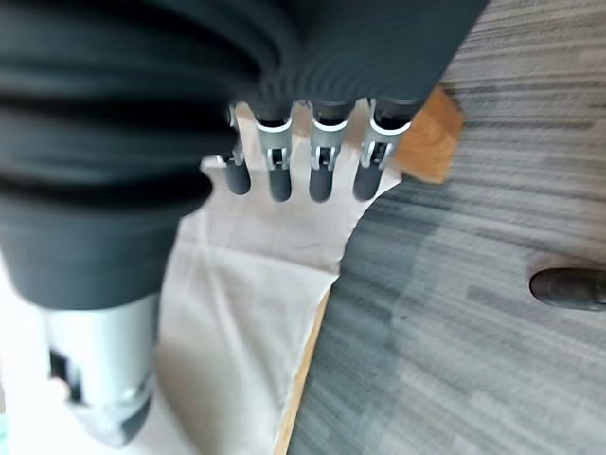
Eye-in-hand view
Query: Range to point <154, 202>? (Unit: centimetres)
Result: 6.0 centimetres
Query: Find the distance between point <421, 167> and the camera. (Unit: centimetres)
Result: 54.4 centimetres
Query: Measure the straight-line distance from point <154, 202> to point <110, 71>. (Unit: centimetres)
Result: 2.4 centimetres
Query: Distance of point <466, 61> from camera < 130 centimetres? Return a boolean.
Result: true
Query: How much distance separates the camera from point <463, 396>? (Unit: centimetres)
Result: 55.6 centimetres
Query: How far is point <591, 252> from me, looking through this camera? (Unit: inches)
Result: 18.1 inches
